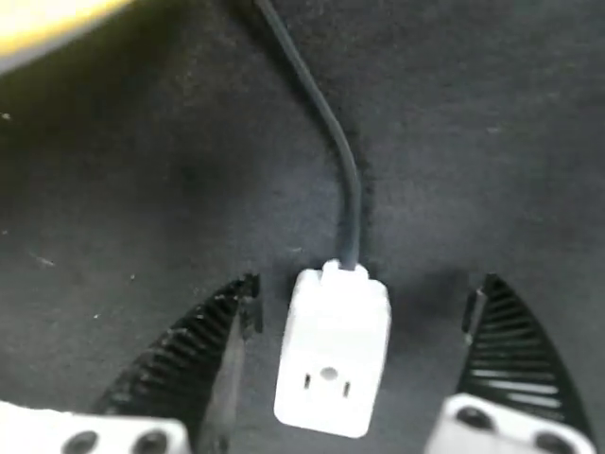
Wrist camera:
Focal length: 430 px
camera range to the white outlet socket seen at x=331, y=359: 12 cm
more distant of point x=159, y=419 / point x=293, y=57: point x=293, y=57
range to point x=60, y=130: 12 cm
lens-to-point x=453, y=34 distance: 9 cm
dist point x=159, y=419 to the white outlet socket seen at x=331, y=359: 6 cm
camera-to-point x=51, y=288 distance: 15 cm
